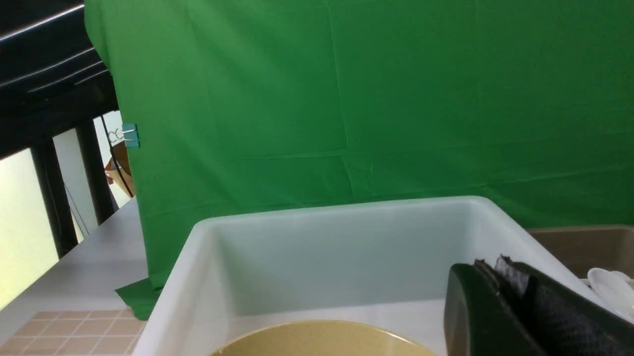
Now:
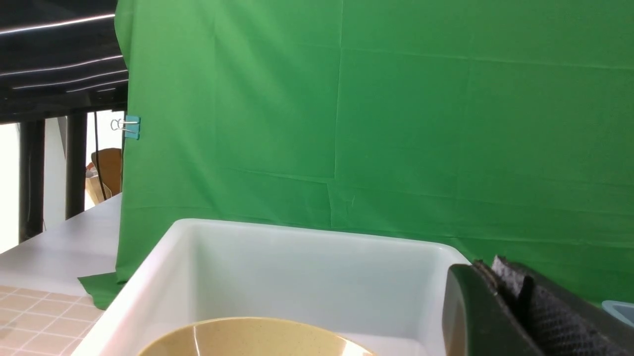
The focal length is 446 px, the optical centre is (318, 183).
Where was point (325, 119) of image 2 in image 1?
[326, 88]
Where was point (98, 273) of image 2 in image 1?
[133, 281]
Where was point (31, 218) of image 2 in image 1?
[63, 232]
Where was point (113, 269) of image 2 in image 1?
[146, 275]
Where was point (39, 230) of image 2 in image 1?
[74, 241]
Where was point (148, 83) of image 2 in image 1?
[135, 87]
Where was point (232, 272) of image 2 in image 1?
[261, 264]
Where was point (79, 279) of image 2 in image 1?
[116, 291]
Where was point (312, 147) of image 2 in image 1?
[318, 120]
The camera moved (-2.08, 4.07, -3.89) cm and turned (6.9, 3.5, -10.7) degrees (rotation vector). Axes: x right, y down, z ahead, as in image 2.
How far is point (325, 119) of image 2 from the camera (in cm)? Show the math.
Match in image 1: (326, 88)
Lens distortion: small
With the camera's turn undone = (326, 88) rotated by (-6.9, -3.5, 10.7) degrees = (311, 143)
Disparity in y = 143 - 119 = 24 px
Pixels from centre = 143 - 183 = -40 px
Depth = (focal length · move down - pixels from centre · move ahead) / disparity = (446 · 4.07 - (-40) · (-3.89)) / 24 = (1815.22 - 155.6) / 24 = 1659.62 / 24 = 69.2 cm
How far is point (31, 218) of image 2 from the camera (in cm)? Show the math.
Match in image 1: (63, 232)
Lens distortion: small
With the camera's turn undone = (63, 232) rotated by (-6.9, -3.5, 10.7) degrees = (11, 236)
Disparity in x = 11 - 31 = -20 px
Pixels from centre = 11 - 318 = -307 px
Depth = (focal length · move right - pixels from centre · move ahead) / disparity = (446 · (-2.08) - (-307) · (-3.89)) / (-20) = (-927.68 - 1194.23) / (-20) = -2121.91 / (-20) = 106.1 cm
